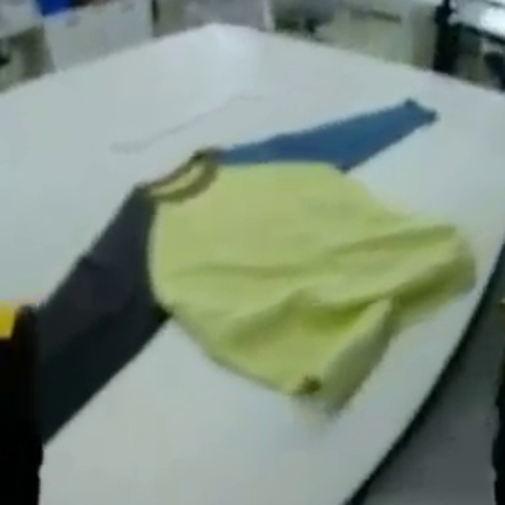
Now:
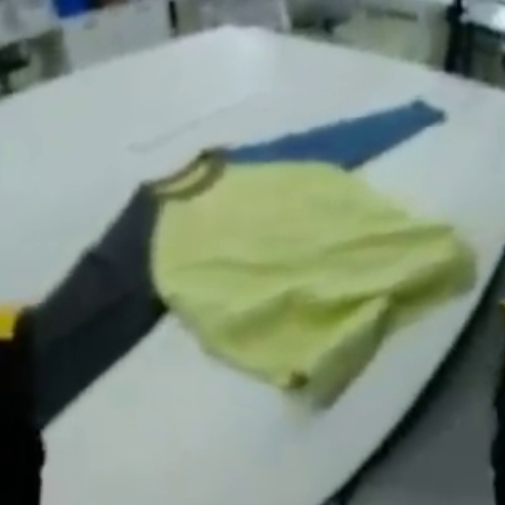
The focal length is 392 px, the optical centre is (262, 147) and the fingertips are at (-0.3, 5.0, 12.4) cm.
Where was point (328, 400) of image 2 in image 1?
[338, 405]
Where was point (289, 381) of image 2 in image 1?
[299, 386]
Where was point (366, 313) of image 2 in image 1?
[372, 315]
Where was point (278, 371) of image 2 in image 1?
[285, 378]
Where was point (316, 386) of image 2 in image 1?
[328, 391]
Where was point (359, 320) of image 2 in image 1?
[365, 323]
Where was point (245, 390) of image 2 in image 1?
[251, 397]
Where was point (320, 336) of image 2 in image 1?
[326, 341]
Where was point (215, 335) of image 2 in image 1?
[220, 341]
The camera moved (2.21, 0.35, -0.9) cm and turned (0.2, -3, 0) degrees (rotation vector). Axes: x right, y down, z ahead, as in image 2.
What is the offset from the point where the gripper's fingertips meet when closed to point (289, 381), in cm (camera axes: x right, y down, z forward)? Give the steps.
Match in image 1: (299, 386)
Lens distortion: large, but it has little effect on this depth
With the camera's turn undone = (299, 386) rotated by (-0.2, 3, 0) degrees = (320, 389)
Shift in x = 320 - 289 = 31 px
Pixels from centre = 320 - 262 = 58 px
Depth = (focal length * move right - pixels from centre * move ahead) / shift = (392 * 2.21 - 58 * (-0.9)) / 31 = (866.32 - (-52.2)) / 31 = 918.52 / 31 = 29.6 cm
Right of the camera: about 2.3 cm
Down from the camera: about 20.3 cm
From the fingertips = (right, down, depth) - fingertips = (2.3, 20.3, 29.6) - (-0.3, 5.0, 12.4) = (2.6, 15.3, 17.2) cm
Would closing now pinch that exact spot? no
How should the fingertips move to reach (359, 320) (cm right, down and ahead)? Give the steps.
Match in image 1: (365, 323)
Lens distortion: too large to triangulate
Depth by eye: about 32.1 cm
Right of the camera: about 8.7 cm
Down from the camera: about 15.6 cm
From the fingertips = (right, down, depth) - fingertips = (8.7, 15.6, 32.1) - (-0.3, 5.0, 12.4) = (9.0, 10.6, 19.7) cm
Would closing now pinch that exact spot? no
